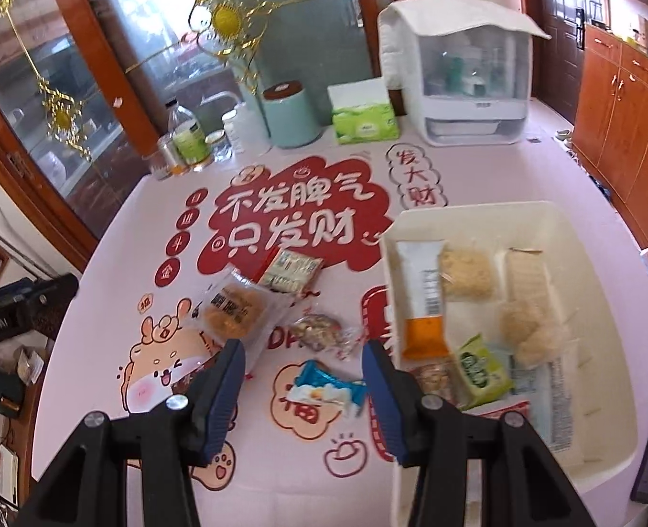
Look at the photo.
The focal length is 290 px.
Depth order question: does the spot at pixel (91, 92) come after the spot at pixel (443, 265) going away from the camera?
Yes.
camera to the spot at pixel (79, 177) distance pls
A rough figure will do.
About 1100 mm.
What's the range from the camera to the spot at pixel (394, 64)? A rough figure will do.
About 493 mm.
